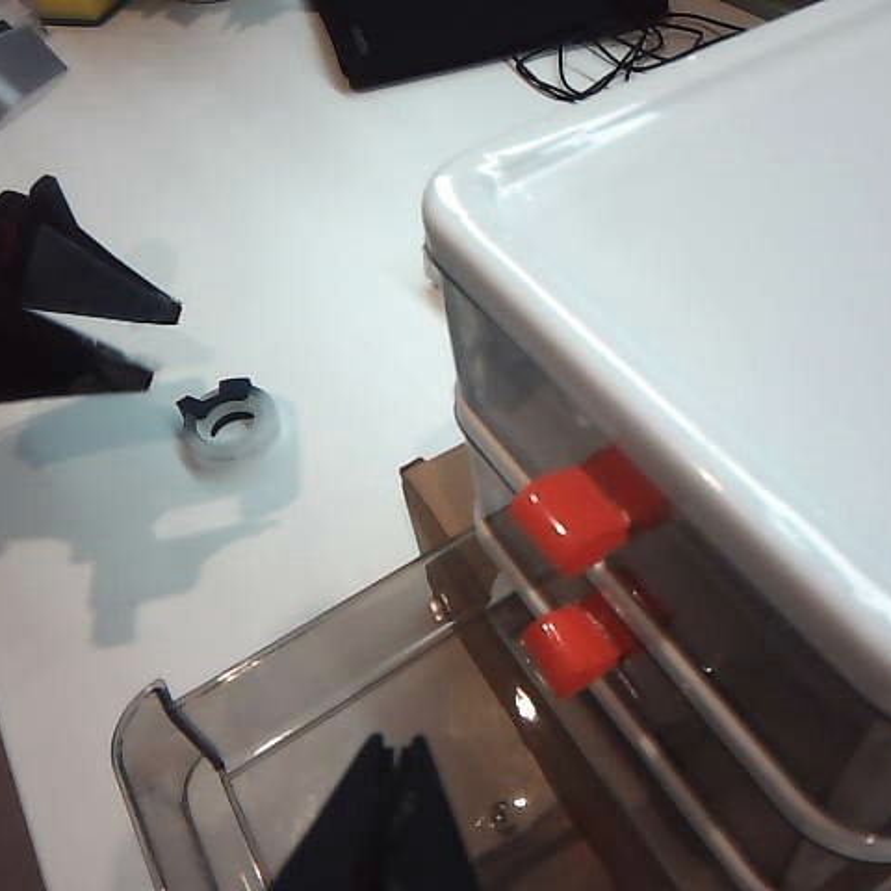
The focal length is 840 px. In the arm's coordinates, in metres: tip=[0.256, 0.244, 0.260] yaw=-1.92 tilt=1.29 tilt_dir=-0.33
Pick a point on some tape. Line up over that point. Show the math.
Tape: pixel (231, 424)
Where the gripper would land: below the image
Gap right in the image ≈ -0.141 m
Gap up in the image ≈ 0.273 m
Image right, in the arm's axes = (cos(yaw), sin(yaw)) = (cos(-1.92), sin(-1.92)) = (-0.342, -0.940)
Image up, in the arm's axes = (-sin(yaw), cos(yaw)) = (0.940, -0.342)
Move = gap right * image right + gap up * image up = -0.141 * (-0.342, -0.940) + 0.273 * (0.940, -0.342) = (0.305, 0.039) m
New position = tip + move = (0.256, 0.244) + (0.305, 0.039) = (0.561, 0.283) m
Length of the move = sqrt(0.305^2 + 0.039^2) = 0.307 m
Lined up before the move (within 0.02 m)? 0.307 >= 0.02, so no
